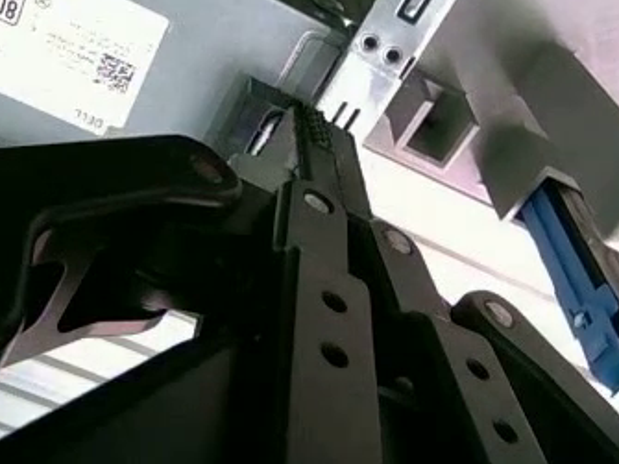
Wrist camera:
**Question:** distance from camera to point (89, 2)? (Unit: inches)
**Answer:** 7.6 in.

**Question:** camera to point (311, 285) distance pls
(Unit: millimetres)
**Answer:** 95 mm.

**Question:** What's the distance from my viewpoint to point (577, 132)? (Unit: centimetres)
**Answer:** 31.1 cm.

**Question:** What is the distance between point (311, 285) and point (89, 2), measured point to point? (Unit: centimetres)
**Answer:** 13.3 cm.

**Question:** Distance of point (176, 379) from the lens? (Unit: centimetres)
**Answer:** 8.0 cm.

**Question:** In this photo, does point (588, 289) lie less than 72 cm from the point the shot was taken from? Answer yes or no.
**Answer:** Yes.

